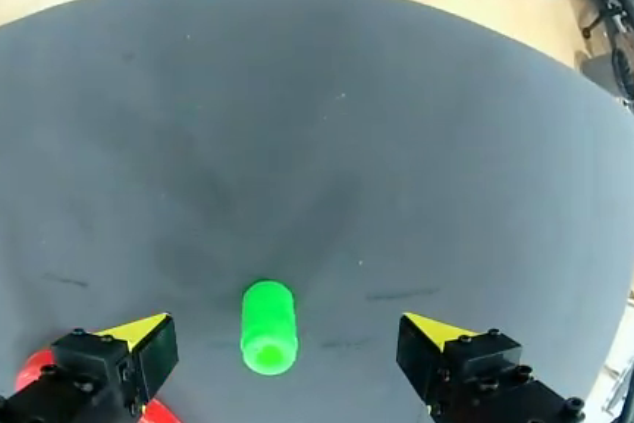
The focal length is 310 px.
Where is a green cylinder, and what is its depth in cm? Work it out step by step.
Location: (267, 316)
Edges: (242, 328), (295, 328)
Apparent span = 295 - 242 = 53 px
True span ≈ 2.3 cm
Depth = focal length * true span / apparent span = 310 * 2.3 / 53 = 13.5 cm
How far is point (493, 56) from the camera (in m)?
0.163
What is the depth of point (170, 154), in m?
0.155
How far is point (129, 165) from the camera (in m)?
0.153
